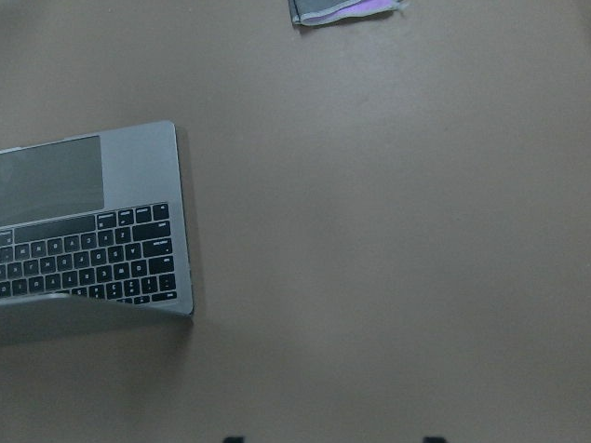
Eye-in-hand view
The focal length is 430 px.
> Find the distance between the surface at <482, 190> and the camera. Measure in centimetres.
Looks like 43.1 centimetres.
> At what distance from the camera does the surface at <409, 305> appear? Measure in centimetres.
I'd estimate 42.0 centimetres.
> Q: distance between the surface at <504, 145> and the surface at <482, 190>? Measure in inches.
Estimated: 2.1 inches.
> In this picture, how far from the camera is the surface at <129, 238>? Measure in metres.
It's about 0.452 metres away.
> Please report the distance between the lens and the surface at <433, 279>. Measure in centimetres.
Roughly 42.2 centimetres from the viewpoint.
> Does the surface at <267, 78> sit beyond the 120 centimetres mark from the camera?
no
